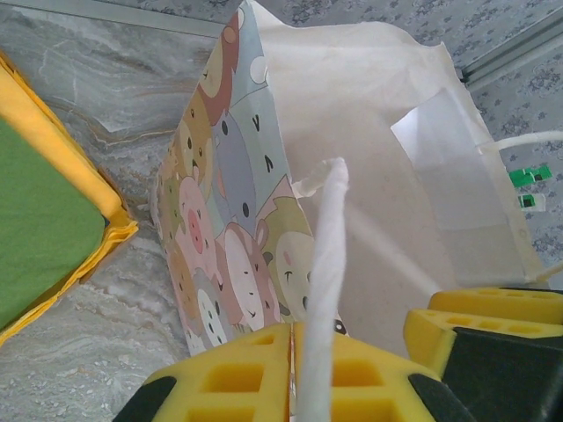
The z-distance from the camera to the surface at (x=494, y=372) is 12.0 cm.
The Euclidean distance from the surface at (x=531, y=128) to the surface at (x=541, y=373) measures 67.4 cm.
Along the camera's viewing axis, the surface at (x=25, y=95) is 27.4 cm out.
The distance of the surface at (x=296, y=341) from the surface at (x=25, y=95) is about 31.3 cm.
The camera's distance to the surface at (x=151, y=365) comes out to 32.1 cm.
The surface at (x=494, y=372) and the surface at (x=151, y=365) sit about 29.6 cm from each other.
